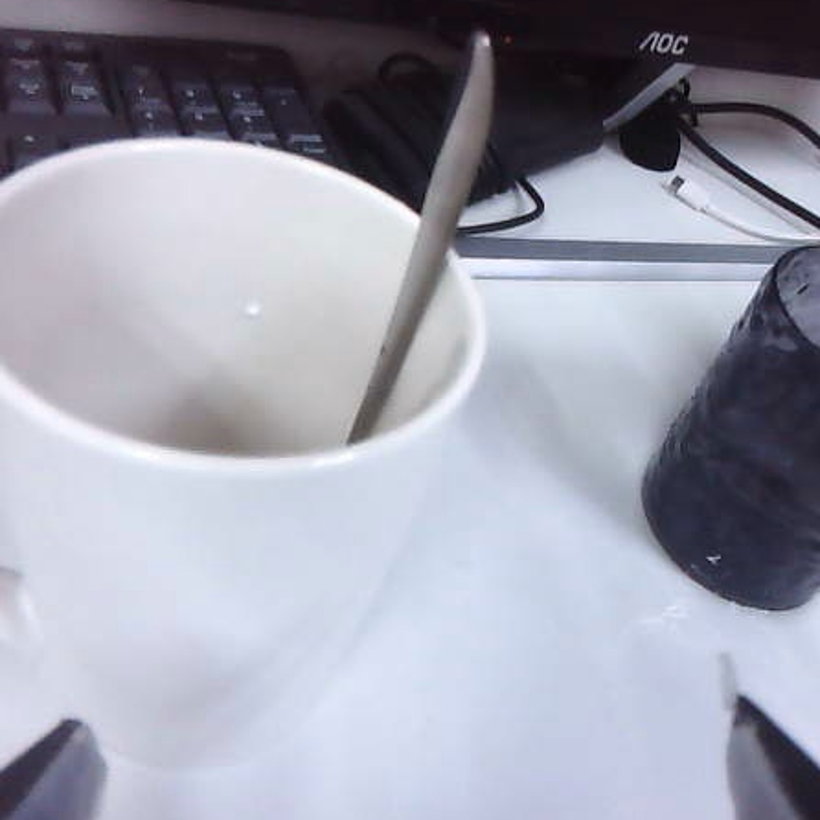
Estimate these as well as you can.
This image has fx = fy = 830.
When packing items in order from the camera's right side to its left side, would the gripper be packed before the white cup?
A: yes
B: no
A

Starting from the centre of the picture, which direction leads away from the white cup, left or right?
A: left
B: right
B

